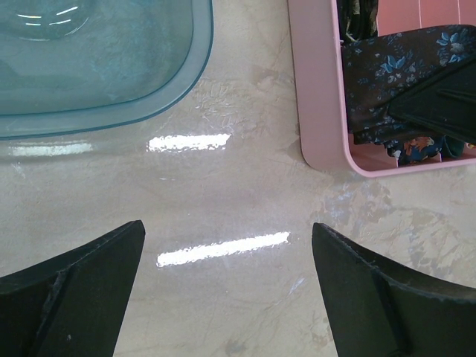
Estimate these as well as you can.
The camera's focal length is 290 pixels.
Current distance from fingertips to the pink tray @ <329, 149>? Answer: approx. 15.1 cm
